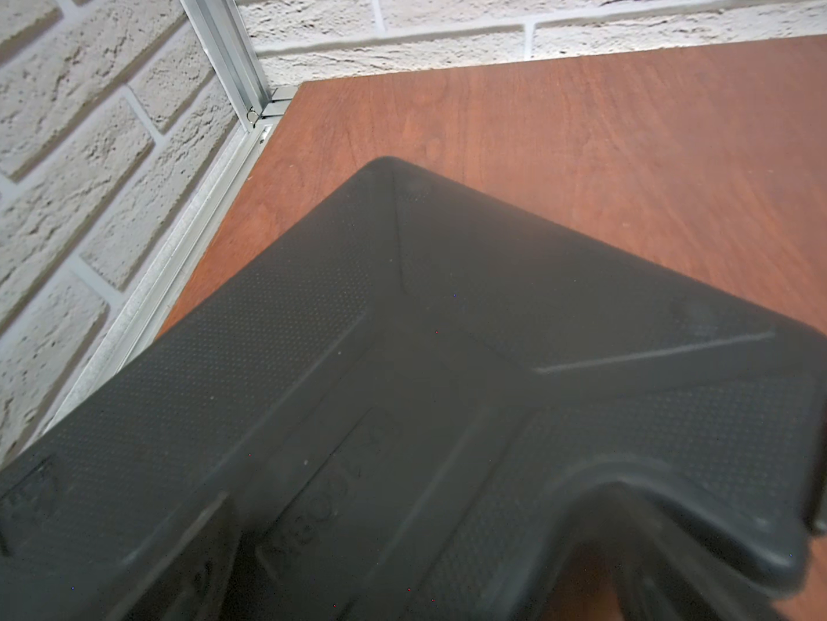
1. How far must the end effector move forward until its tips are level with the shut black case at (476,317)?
Approx. 4.7 centimeters.
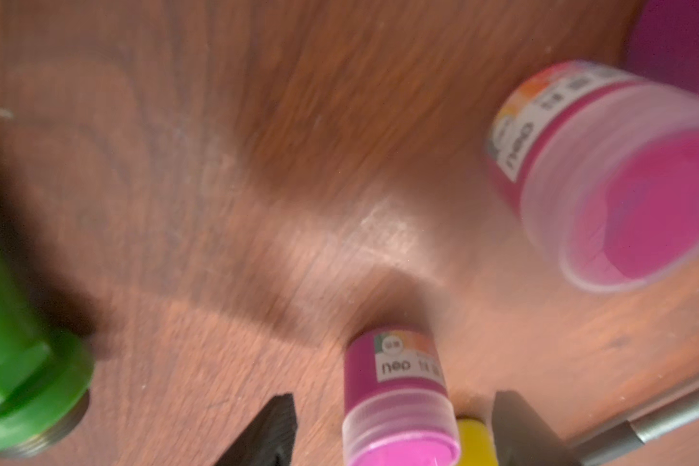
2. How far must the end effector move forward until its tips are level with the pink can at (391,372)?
Approx. 0.5 centimeters.
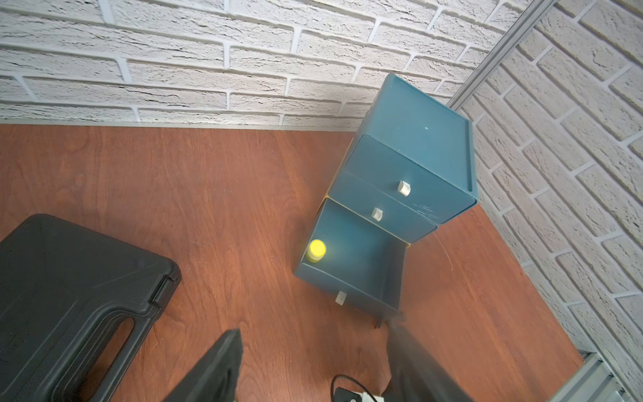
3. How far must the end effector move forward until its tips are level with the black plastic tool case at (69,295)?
Approx. 12.7 centimeters.
